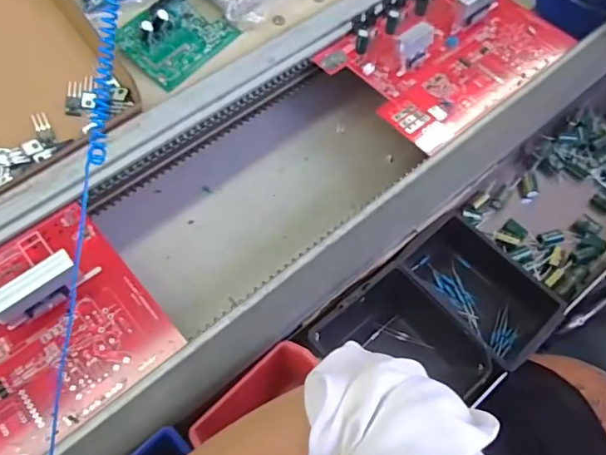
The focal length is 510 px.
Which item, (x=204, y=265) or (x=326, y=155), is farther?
(x=326, y=155)

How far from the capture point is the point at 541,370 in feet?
2.326

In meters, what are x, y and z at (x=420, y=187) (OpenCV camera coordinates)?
(0.123, -0.041, 0.541)

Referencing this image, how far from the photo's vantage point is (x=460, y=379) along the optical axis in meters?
0.473

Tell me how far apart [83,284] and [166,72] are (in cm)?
28.6

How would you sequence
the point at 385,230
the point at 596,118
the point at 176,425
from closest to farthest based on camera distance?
1. the point at 176,425
2. the point at 385,230
3. the point at 596,118

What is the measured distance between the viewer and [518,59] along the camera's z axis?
0.659 meters

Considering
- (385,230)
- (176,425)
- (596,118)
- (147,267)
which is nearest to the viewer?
(176,425)

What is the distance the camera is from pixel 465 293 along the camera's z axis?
1.769 feet

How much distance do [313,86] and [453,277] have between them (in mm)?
355

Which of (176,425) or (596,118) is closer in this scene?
(176,425)

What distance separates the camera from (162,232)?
25.40 inches

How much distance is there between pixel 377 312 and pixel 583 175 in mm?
322

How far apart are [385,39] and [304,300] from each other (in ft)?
1.262

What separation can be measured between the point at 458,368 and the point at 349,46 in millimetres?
418

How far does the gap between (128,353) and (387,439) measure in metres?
0.272

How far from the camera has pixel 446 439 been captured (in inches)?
10.61

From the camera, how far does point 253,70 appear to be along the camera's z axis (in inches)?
24.60

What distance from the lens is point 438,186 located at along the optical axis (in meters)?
0.543

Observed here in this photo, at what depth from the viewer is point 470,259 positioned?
56.2 cm

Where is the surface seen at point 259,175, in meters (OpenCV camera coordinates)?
(-0.060, -0.069, 0.692)

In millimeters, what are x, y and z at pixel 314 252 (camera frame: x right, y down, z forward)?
(11, 25, 498)
